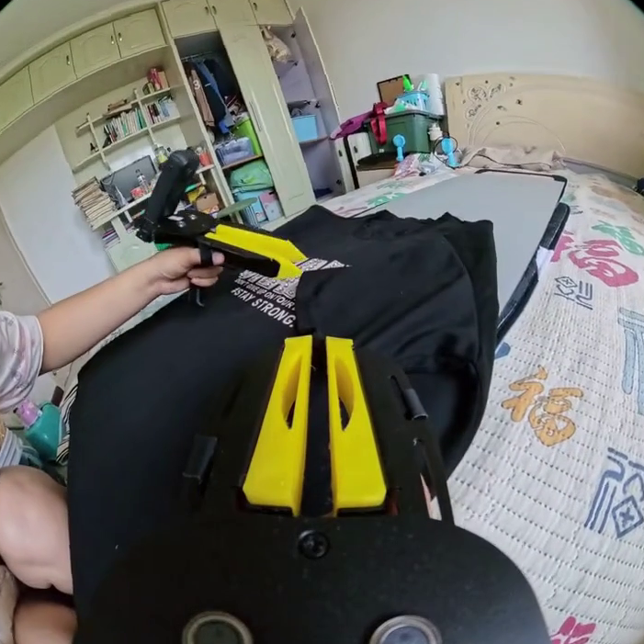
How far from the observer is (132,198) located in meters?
2.593

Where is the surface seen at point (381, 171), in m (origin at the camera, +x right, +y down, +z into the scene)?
(0.586, -1.497, 2.300)

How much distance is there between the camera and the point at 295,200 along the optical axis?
138.36 inches

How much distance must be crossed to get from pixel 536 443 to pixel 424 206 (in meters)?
0.892

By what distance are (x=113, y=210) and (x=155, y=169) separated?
3.004 feet

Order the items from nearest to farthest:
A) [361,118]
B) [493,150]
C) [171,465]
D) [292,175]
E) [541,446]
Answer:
[541,446], [171,465], [493,150], [361,118], [292,175]

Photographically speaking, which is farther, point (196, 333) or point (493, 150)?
point (493, 150)

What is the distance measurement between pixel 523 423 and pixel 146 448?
19.67 inches

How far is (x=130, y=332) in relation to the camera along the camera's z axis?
0.686 meters

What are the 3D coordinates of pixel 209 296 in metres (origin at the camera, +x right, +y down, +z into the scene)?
(-0.314, -0.076, 0.685)

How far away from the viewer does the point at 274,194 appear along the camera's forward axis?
11.234 ft

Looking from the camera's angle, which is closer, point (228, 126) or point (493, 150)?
point (493, 150)

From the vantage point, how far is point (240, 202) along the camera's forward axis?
2.925 meters

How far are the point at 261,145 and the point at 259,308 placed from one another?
3401mm

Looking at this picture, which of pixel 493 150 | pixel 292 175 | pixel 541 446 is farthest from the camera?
pixel 292 175

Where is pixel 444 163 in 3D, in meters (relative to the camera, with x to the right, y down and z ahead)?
(0.998, -1.327, 1.786)

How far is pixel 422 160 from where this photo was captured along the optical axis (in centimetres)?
192.1

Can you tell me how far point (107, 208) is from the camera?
7.414 feet

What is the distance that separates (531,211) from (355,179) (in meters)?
2.593

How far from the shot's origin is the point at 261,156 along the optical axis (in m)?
3.086

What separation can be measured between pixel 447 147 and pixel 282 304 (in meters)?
2.182

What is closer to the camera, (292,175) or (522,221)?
(522,221)

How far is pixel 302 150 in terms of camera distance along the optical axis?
12.201 ft
